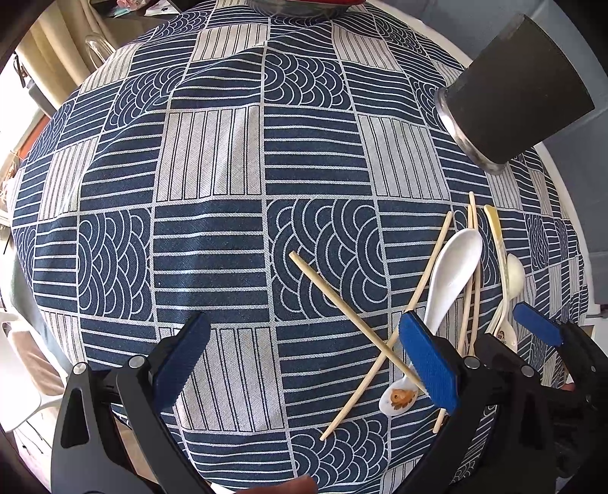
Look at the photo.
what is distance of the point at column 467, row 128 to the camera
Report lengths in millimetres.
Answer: Somewhere near 163 millimetres.
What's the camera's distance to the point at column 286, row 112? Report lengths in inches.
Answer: The depth is 5.9 inches.
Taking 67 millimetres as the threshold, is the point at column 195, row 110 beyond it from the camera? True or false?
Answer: True.
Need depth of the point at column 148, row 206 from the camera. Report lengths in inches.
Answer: Maybe 4.9 inches.
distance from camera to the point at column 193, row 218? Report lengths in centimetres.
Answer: I'd estimate 13.0 centimetres.
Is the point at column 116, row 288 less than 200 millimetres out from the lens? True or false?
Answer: True.
